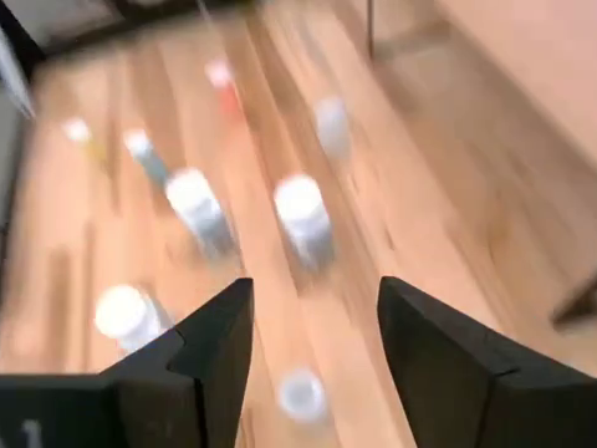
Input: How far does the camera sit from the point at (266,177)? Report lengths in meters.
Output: 0.474 m
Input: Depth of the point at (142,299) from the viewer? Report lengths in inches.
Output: 12.6 in
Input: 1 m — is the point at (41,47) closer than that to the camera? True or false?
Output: True
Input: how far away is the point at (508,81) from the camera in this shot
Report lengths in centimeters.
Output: 48.8 cm
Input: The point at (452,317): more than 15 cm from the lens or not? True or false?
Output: False
